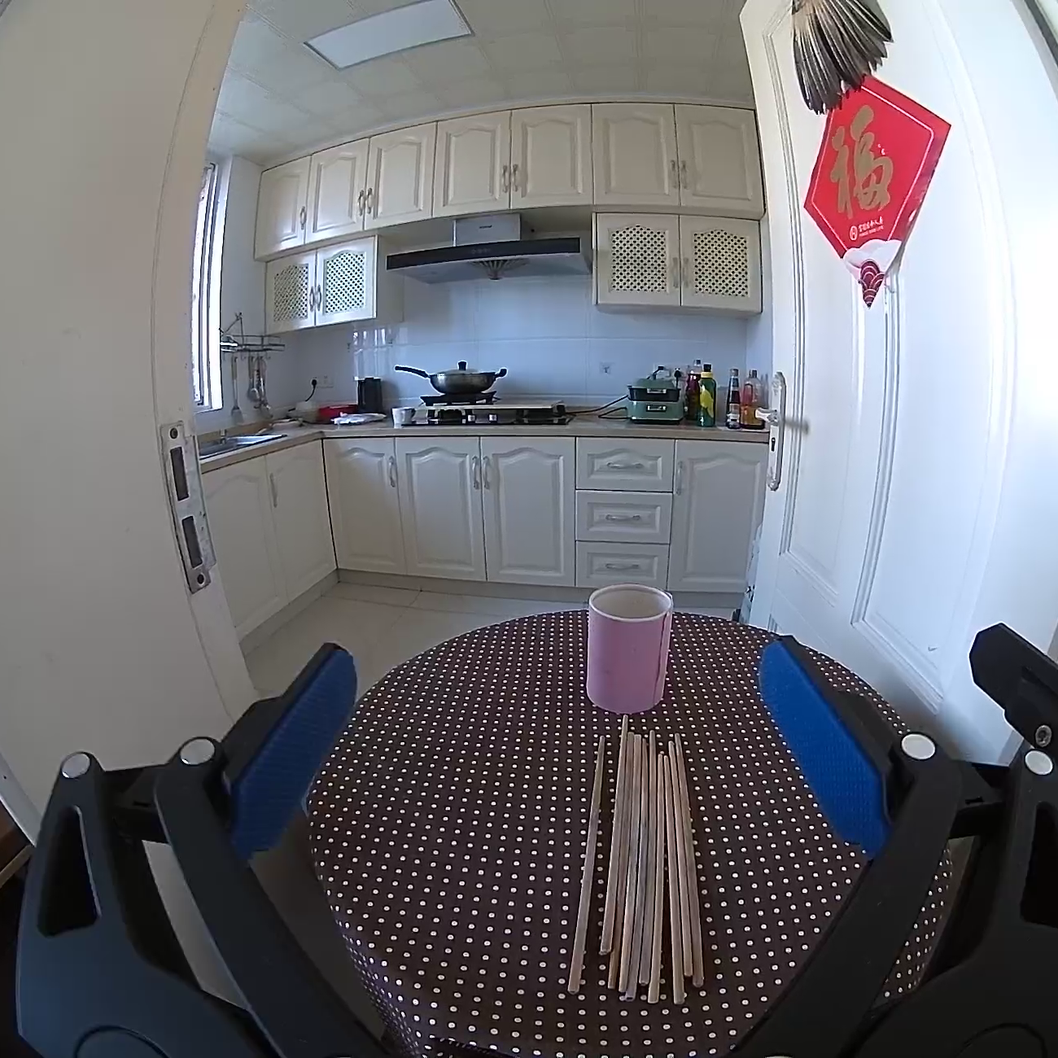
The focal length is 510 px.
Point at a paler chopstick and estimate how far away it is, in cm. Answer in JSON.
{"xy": [593, 817], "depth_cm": 34.7}
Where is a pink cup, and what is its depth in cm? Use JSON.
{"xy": [616, 630], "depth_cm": 44.2}
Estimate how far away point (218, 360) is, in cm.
196.0
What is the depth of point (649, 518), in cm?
201.9
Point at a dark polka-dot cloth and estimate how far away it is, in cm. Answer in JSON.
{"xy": [448, 802], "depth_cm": 35.1}
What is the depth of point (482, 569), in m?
2.185
